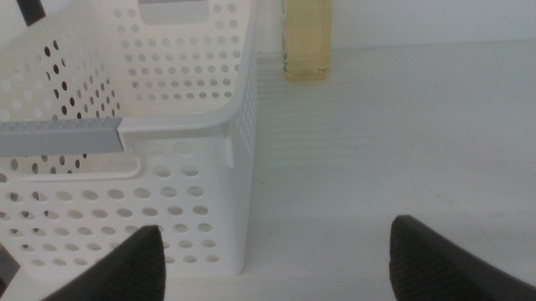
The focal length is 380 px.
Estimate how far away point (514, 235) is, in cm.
28.3
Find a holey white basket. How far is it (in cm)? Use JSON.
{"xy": [147, 165], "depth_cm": 20.3}
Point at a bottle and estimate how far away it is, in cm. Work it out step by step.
Location: (306, 22)
Endpoints: (282, 41), (330, 41)
Apparent size = 330 − 282 = 48 px
Physical size ≈ 6.5 cm
Distance from the camera = focal length × physical size / apparent size = 380 × 6.5 / 48 = 51.5 cm
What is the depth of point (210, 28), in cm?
41.3
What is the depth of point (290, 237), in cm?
30.3
